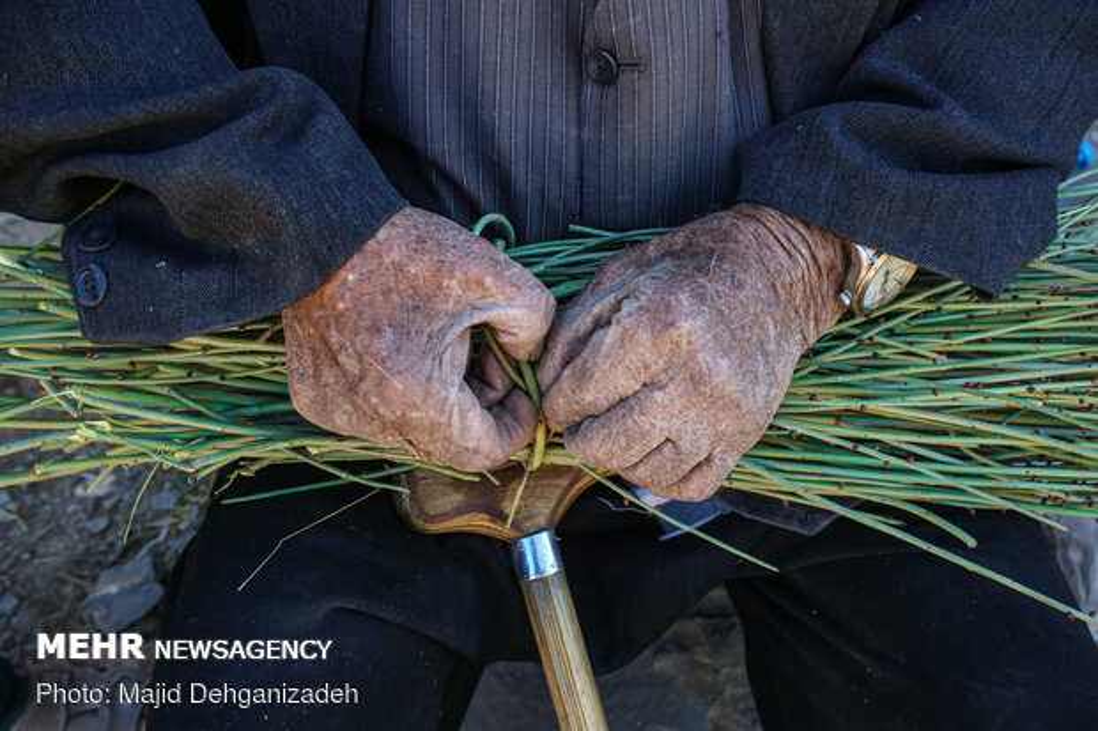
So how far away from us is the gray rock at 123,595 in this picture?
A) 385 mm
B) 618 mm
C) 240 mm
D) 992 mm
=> D) 992 mm
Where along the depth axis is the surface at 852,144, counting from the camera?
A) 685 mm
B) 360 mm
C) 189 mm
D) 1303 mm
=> A) 685 mm
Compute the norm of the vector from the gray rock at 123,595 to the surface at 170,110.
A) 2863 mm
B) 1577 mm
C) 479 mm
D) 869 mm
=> C) 479 mm
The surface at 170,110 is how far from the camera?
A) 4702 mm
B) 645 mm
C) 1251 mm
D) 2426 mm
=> B) 645 mm
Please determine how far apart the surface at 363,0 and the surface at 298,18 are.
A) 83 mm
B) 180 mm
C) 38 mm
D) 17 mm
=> C) 38 mm
